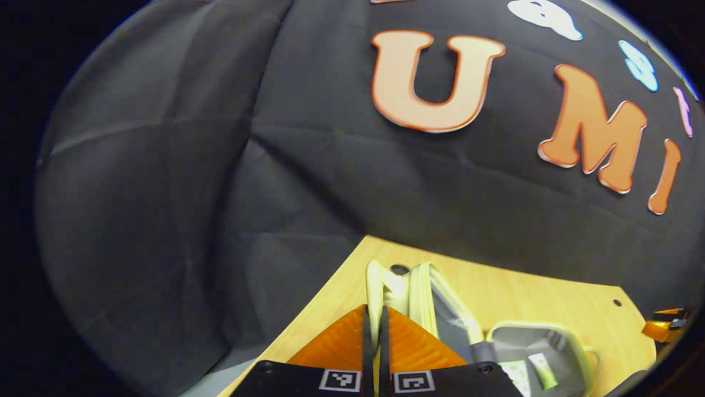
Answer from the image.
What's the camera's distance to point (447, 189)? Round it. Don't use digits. fifty-nine centimetres
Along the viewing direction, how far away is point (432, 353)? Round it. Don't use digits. eight centimetres
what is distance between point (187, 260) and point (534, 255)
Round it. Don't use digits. one hundred eight centimetres
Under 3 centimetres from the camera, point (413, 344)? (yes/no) no
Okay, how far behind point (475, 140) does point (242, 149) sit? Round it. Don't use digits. seventeen centimetres
